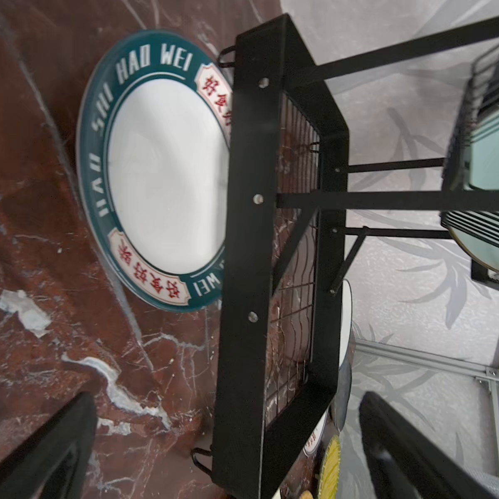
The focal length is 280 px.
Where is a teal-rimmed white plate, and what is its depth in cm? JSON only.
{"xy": [156, 109], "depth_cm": 21.2}
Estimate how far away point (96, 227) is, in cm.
15.8
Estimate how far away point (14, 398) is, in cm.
15.3
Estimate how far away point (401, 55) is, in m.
0.189
